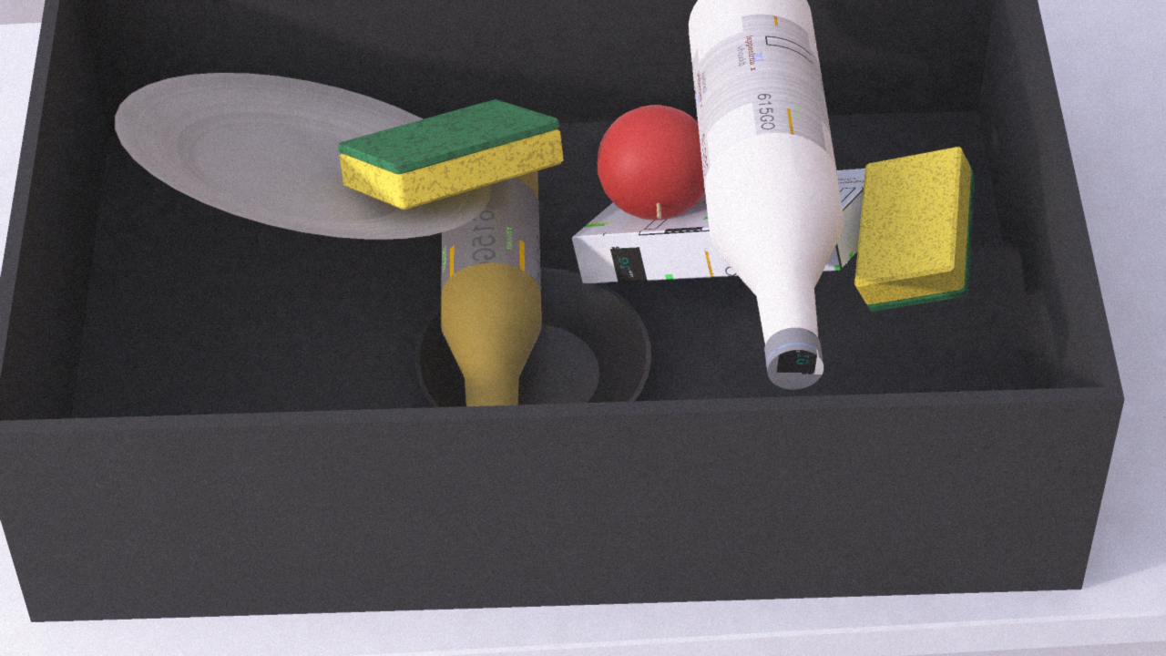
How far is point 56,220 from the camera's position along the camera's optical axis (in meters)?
1.54

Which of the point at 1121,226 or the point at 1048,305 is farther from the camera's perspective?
the point at 1121,226

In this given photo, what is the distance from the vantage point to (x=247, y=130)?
62.46 inches

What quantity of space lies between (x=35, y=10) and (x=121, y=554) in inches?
57.91

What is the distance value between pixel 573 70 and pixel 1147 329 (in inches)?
15.95

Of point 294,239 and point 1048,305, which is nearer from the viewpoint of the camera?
point 1048,305

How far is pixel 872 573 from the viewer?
1.46 m

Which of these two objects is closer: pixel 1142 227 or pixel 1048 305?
pixel 1048 305

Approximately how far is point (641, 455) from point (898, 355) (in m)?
0.28

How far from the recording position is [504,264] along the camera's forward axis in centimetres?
154.1

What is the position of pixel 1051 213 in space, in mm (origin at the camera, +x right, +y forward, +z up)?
(270, 1492, 66)

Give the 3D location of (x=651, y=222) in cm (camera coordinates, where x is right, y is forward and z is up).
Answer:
(4.2, 157.7, 6.4)

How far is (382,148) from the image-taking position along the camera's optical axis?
1.52 metres

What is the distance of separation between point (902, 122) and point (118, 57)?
51.8cm

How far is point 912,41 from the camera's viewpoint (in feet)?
5.54

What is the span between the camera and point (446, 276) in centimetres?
155.3

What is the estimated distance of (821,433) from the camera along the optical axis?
136.8 cm
